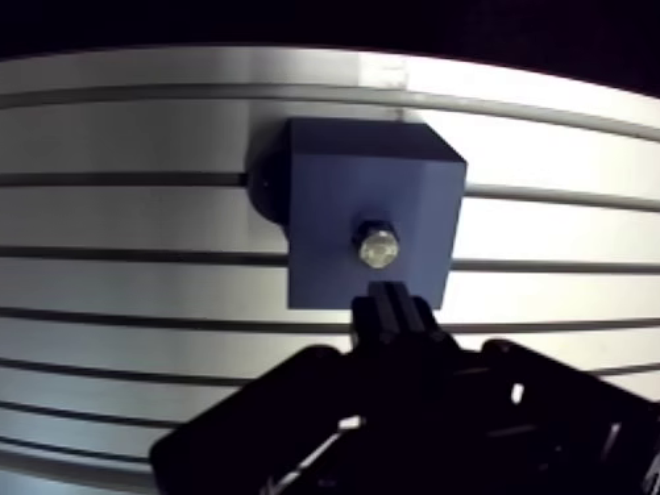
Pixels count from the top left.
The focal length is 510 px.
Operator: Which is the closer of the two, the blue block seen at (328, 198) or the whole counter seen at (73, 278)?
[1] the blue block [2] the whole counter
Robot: [1]
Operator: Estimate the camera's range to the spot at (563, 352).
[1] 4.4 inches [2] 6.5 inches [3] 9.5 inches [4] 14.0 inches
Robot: [4]
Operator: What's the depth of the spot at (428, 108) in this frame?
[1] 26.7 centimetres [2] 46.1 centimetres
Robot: [1]
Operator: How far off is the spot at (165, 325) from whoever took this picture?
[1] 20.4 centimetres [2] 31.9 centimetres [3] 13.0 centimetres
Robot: [2]
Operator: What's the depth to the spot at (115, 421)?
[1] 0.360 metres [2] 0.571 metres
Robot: [1]
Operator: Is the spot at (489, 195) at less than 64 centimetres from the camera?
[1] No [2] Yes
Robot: [2]
